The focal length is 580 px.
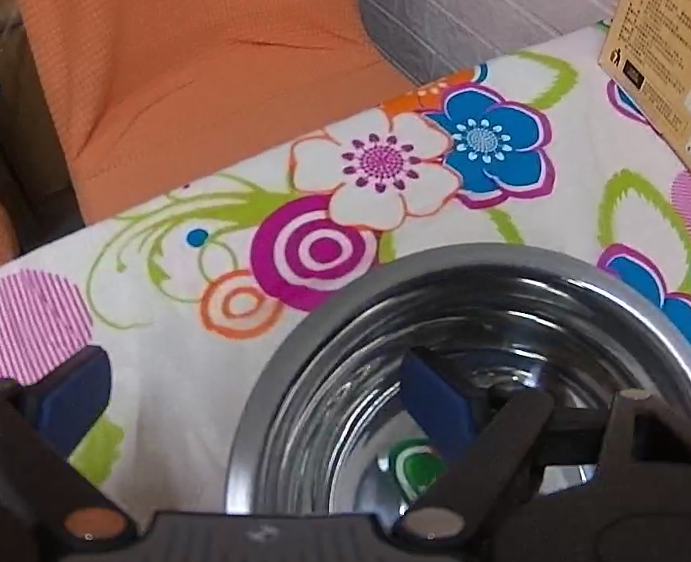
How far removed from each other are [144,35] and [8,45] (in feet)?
0.873

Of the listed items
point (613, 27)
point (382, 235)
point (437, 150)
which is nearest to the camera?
point (382, 235)

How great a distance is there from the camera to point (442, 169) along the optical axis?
243 mm

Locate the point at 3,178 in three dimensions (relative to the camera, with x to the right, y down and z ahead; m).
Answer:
(-0.505, -0.143, 0.736)

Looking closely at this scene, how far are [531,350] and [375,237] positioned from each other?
80 millimetres

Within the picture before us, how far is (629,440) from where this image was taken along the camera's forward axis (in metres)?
0.083

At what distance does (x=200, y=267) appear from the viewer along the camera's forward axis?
0.210 metres

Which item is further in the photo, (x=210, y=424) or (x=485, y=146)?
(x=485, y=146)

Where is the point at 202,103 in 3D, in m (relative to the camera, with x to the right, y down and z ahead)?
(-0.152, -0.191, 0.586)

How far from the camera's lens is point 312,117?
597 mm

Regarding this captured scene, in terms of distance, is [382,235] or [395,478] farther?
[382,235]

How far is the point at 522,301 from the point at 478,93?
0.145 metres

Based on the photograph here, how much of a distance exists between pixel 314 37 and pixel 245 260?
1.699ft

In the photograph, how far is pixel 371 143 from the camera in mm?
248

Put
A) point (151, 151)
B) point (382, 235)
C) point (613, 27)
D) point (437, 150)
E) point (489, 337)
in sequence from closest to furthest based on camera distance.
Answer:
point (489, 337) → point (382, 235) → point (437, 150) → point (613, 27) → point (151, 151)

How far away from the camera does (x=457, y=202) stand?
0.234 m

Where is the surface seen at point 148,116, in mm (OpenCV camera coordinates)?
(-209, -174, 570)

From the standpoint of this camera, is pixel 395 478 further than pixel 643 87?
No

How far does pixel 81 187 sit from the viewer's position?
544 mm

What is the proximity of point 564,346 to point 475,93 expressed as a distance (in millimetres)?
152

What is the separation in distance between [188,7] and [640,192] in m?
0.509

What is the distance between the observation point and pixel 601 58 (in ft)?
0.952

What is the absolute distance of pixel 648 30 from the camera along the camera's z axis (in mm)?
246
